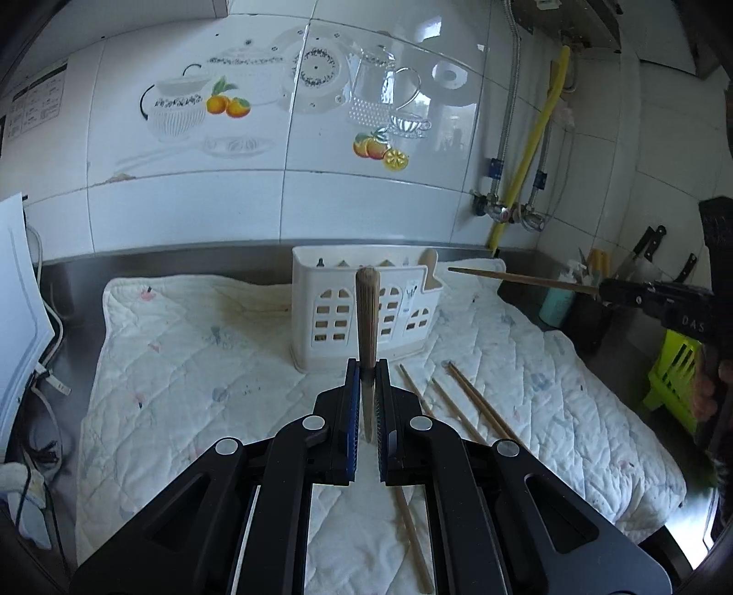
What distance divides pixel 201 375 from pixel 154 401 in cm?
7.2

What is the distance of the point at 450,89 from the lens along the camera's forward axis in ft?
1.261

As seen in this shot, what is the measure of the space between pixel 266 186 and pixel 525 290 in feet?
2.226

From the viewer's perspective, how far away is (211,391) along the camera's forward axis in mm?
275

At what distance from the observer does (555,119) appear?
482 millimetres

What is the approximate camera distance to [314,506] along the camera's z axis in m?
0.190

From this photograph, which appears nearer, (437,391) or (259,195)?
(437,391)

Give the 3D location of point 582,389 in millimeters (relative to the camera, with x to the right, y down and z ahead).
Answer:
(360, 159, 357)

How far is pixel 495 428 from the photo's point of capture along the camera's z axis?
290 mm

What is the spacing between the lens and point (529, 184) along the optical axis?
20.76 inches

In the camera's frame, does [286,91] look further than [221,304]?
No

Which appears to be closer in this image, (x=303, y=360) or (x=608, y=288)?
(x=608, y=288)

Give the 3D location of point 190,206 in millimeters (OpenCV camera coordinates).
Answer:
(-259, -130, 335)

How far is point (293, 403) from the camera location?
28.9 centimetres

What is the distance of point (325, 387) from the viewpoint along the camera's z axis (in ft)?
1.052

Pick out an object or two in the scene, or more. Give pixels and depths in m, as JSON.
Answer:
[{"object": "holder", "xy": [334, 283], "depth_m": 0.289}]

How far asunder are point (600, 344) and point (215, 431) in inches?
29.39

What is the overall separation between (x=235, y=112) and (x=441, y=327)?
0.473m
